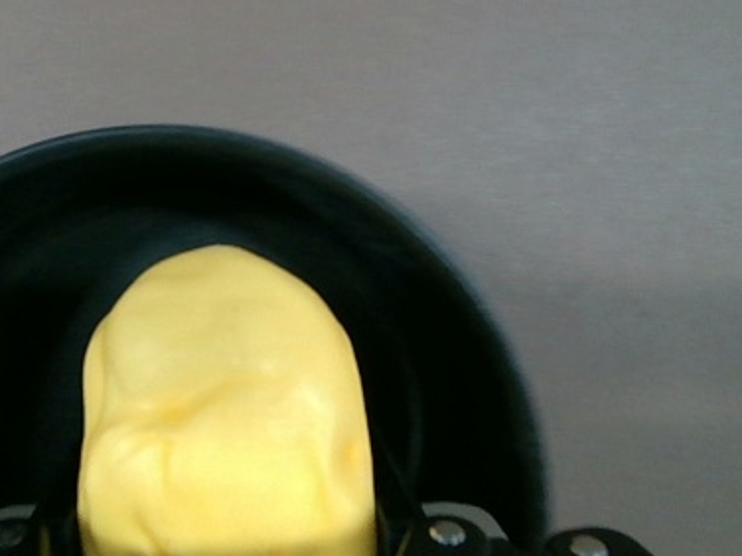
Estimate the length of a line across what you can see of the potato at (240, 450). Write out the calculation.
Actual size ≈ 4.8 cm
Edges: (81, 450), (370, 450)
Size in pixels = 370 - 81 = 289 px
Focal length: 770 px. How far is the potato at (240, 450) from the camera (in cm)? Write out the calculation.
Distance from the camera = focal length × actual size / size in pixels = 770 × 4.8 / 289 = 12.8 cm
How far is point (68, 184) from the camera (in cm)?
19.8
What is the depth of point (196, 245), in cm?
24.6
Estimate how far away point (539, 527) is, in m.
0.166
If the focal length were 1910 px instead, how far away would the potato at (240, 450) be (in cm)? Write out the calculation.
Distance from the camera = focal length × actual size / size in pixels = 1910 × 4.8 / 289 = 31.7 cm
